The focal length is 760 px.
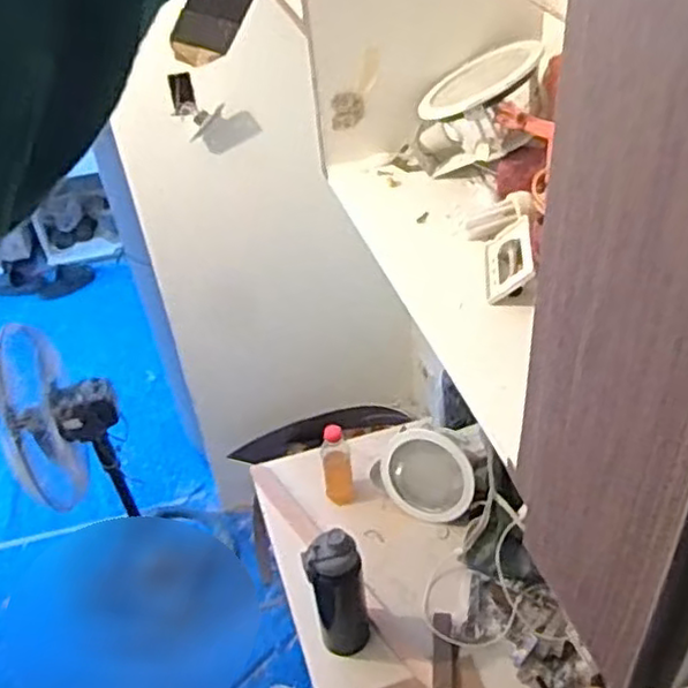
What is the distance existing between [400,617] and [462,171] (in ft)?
2.384

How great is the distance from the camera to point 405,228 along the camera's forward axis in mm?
1038

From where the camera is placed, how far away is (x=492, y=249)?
97.4 cm

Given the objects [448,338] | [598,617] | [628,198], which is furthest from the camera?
[448,338]

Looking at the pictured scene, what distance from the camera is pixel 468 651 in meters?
1.202

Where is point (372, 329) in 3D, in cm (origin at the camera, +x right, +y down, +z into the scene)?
(9.5, -4.4, 238.5)

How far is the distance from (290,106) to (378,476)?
933 millimetres

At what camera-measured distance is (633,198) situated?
0.381 m

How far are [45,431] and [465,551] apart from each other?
1.163 metres

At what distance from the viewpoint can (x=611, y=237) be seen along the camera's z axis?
0.404 meters

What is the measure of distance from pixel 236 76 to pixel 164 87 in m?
0.160

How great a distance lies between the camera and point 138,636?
7.839ft

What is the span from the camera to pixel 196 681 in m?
2.195

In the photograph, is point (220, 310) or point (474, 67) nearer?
point (474, 67)

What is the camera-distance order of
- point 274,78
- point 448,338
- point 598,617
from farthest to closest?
1. point 274,78
2. point 448,338
3. point 598,617

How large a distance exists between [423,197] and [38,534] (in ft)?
7.118

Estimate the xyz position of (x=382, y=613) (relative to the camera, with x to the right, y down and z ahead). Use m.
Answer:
(0.065, 0.453, 1.245)

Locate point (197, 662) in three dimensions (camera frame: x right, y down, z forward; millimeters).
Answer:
(-433, 949, 2251)

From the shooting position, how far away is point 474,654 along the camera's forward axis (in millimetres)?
1197

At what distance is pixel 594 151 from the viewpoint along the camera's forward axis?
0.403 m

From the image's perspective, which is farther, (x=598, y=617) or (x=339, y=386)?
(x=339, y=386)

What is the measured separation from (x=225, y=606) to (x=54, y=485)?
69.0 cm

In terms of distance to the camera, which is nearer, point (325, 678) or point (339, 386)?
point (325, 678)
